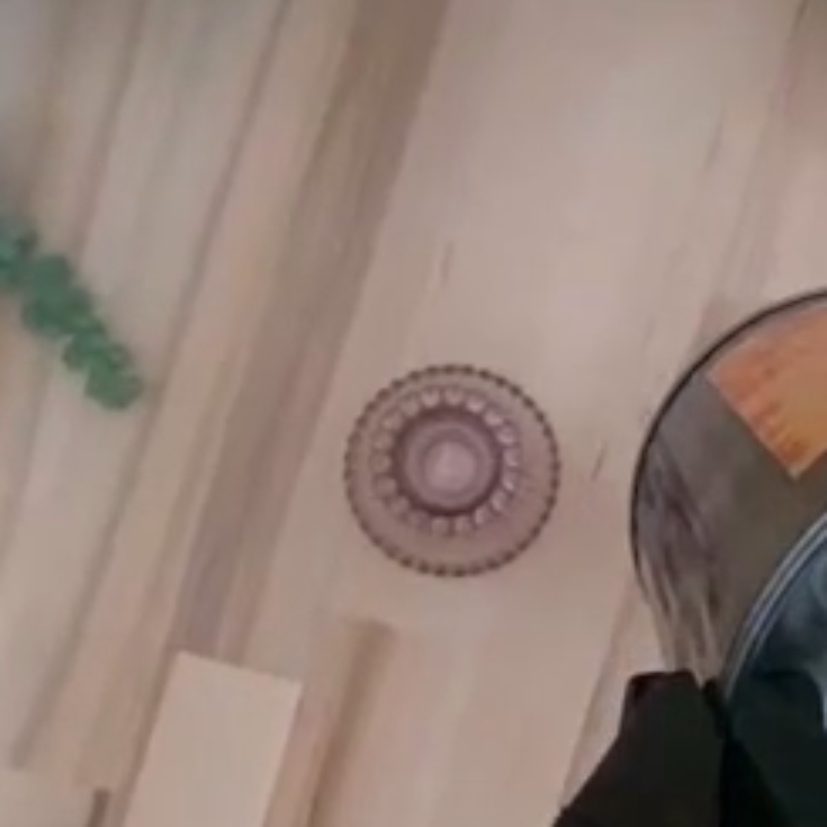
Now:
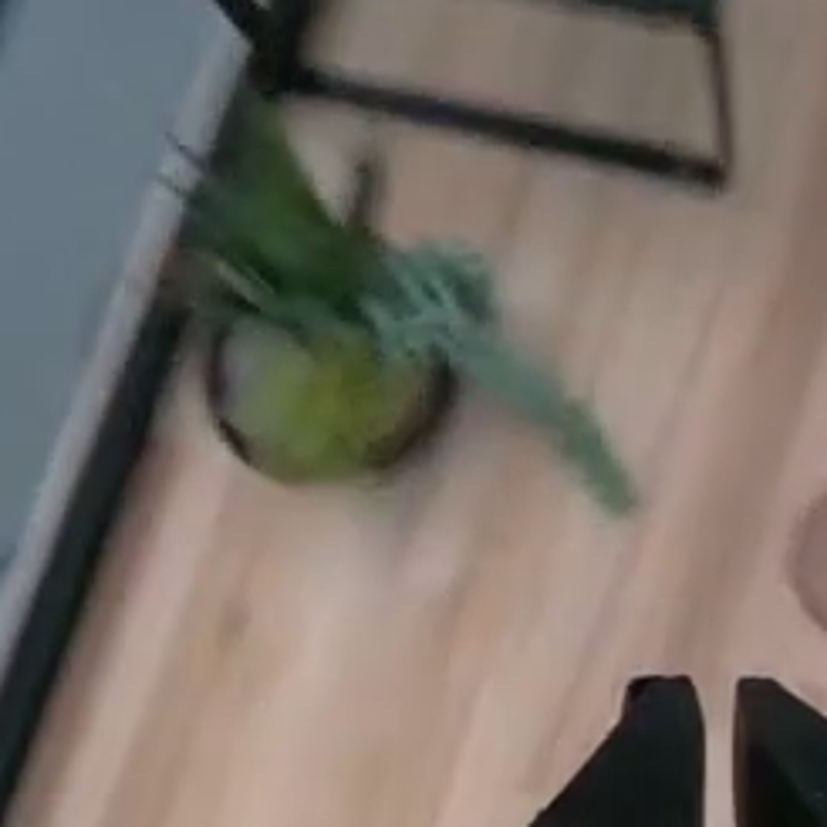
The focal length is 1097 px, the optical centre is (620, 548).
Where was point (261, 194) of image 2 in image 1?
out of view
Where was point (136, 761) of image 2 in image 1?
out of view
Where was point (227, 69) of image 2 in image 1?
out of view
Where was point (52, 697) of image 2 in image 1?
out of view
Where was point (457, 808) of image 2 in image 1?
out of view
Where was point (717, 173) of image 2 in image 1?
out of view
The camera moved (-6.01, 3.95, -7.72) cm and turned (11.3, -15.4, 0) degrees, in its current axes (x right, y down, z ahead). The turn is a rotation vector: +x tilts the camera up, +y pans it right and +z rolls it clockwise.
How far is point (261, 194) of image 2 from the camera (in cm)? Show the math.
In image 1: out of view, so can't triangulate
Depth ~ 36.6 cm
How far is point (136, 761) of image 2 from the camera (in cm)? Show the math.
In image 1: out of view, so can't triangulate
Depth ~ 46.6 cm
